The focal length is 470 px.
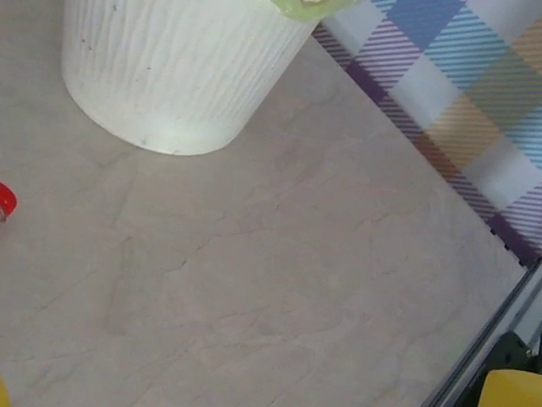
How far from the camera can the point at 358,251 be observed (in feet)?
1.767

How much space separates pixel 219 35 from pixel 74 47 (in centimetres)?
15.1

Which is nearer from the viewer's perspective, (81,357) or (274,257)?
(81,357)

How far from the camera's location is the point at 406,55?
0.776 meters

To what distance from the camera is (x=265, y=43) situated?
0.397m

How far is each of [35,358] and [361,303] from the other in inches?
12.48

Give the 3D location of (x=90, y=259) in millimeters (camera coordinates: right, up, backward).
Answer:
(-151, -47, -383)

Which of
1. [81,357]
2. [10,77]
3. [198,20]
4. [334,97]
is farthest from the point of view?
[334,97]

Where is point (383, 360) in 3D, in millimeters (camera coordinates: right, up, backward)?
(111, -156, -466)

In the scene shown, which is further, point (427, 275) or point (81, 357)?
point (427, 275)

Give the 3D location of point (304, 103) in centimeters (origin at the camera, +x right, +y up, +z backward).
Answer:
(4.6, 13.8, -66.3)

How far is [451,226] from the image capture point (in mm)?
654

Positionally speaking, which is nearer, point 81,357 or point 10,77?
point 81,357

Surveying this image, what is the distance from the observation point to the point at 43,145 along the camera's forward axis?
0.425m

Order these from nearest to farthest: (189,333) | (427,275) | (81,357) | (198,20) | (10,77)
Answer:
(81,357) → (198,20) → (189,333) → (10,77) → (427,275)

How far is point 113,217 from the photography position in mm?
416

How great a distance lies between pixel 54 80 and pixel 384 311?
0.423 metres

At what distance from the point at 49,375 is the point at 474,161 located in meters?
0.676

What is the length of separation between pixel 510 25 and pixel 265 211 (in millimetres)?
449

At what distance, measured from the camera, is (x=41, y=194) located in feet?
1.297

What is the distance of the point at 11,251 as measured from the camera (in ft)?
1.164

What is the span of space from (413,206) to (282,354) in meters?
0.315

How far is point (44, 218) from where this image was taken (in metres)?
0.385
